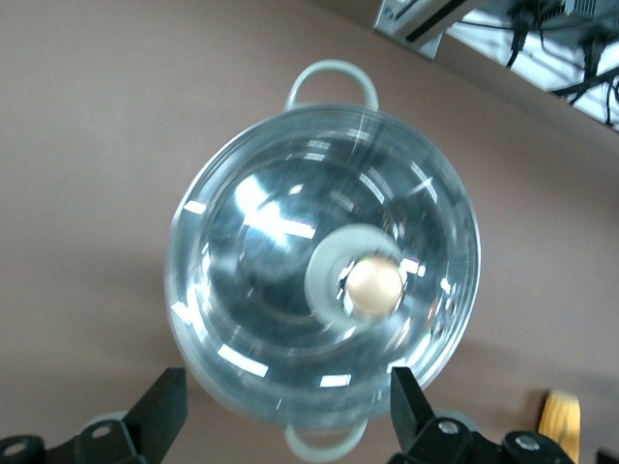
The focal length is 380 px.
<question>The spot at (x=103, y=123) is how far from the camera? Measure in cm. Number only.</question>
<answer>34.4</answer>
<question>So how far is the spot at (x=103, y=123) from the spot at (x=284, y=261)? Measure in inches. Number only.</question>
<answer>8.4</answer>
